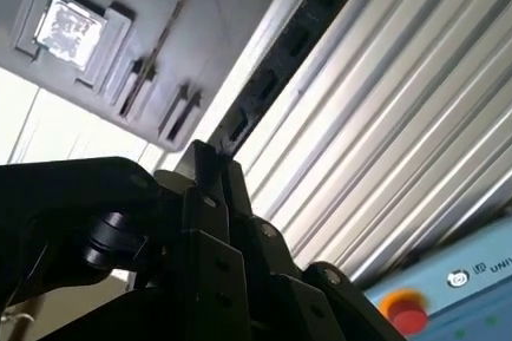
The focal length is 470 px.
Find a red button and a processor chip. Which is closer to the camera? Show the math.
Red button: at (408, 317), depth ≈ 36.4 cm
Processor chip: at (70, 30), depth ≈ 29.2 cm
Depths: 29.2 < 36.4
Answer: processor chip
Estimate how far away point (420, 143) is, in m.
0.348
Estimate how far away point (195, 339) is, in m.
0.069
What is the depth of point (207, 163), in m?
0.141
